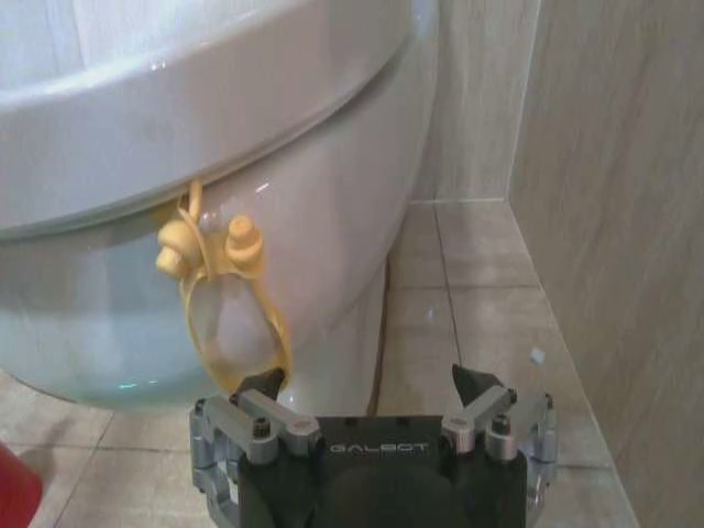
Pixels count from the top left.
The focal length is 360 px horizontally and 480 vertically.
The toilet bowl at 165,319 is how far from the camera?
approximately 16.0 cm
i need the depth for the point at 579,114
approximately 51.9 cm
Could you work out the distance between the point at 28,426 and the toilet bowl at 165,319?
approximately 51.9 cm
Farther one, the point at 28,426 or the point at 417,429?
the point at 28,426
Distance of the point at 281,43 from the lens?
approximately 14.0 cm
